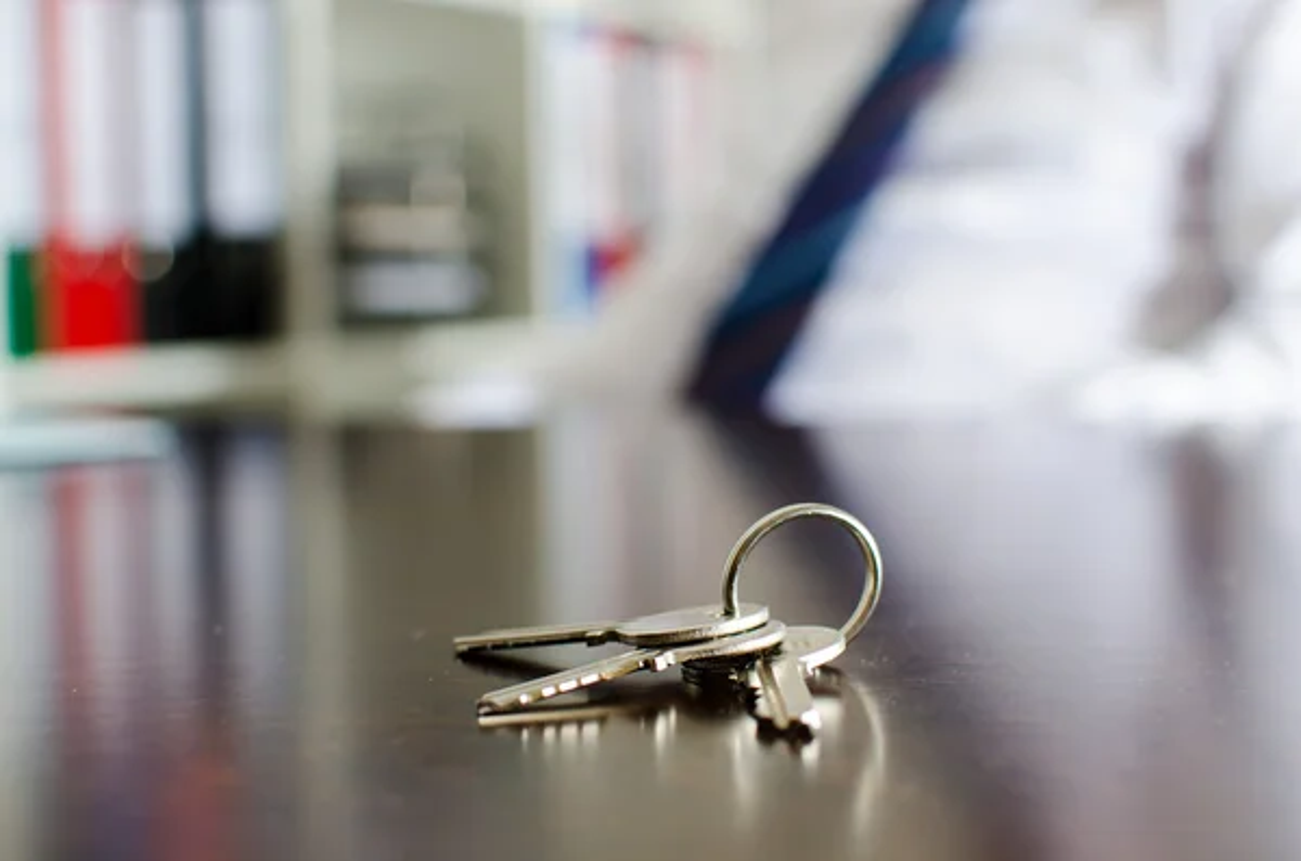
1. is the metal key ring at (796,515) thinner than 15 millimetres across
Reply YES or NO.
NO.
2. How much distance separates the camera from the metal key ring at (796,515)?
Approximately 408 millimetres.
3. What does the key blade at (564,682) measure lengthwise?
Approximately 28 millimetres.
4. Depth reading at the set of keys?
Approximately 379 millimetres.
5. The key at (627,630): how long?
Approximately 49 millimetres.
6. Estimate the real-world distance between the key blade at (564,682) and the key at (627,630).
Approximately 23 millimetres.
